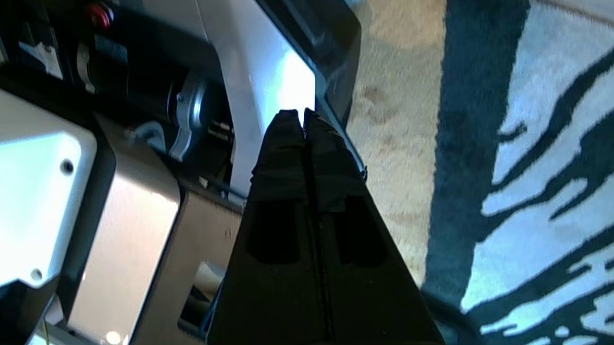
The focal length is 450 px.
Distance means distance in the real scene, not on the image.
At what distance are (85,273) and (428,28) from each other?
473 mm

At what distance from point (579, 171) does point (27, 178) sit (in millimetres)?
658

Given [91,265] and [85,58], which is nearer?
[91,265]

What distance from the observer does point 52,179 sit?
11.63 inches

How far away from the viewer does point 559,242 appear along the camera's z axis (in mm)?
742

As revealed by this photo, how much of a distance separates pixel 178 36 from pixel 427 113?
0.390m

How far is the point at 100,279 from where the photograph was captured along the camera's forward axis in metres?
0.321

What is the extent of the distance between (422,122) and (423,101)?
0.118ft

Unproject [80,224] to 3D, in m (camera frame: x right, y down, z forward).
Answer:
(-0.169, 0.039, 0.317)

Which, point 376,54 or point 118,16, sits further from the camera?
point 376,54

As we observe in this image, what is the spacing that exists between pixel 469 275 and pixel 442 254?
2.92 inches

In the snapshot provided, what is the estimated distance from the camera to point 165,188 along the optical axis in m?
0.290

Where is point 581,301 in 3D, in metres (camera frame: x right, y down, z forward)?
(0.469, 0.222, 0.829)

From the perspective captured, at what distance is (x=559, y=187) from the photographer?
668 mm

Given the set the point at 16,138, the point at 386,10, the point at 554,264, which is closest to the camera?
the point at 16,138

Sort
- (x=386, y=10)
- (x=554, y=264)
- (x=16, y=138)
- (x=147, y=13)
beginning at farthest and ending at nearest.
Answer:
(x=554, y=264), (x=386, y=10), (x=147, y=13), (x=16, y=138)

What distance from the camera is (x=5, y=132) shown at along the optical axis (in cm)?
25.8

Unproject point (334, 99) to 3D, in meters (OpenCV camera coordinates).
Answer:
(0.026, -0.072, 0.440)

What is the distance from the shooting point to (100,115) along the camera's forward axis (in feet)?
1.149

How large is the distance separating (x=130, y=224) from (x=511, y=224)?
2.081 feet

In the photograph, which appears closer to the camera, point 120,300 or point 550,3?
point 120,300

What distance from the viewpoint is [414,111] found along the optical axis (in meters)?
0.654

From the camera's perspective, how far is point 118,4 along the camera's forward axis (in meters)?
0.383
